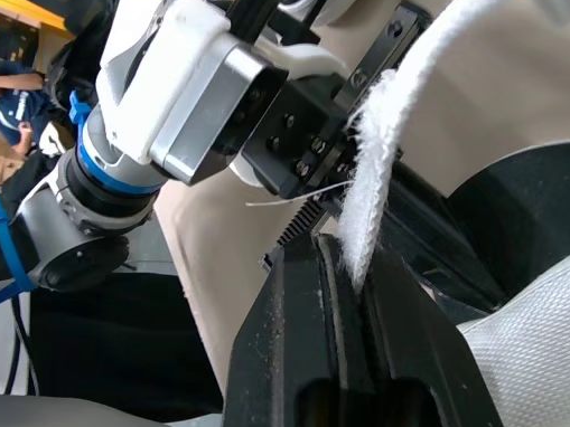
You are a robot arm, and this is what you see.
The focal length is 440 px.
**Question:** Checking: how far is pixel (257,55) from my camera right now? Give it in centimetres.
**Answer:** 11.4 cm.

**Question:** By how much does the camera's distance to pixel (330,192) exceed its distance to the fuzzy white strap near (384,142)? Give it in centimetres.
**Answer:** 9.1 cm.

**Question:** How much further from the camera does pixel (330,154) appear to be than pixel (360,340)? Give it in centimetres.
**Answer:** 8.5 cm.

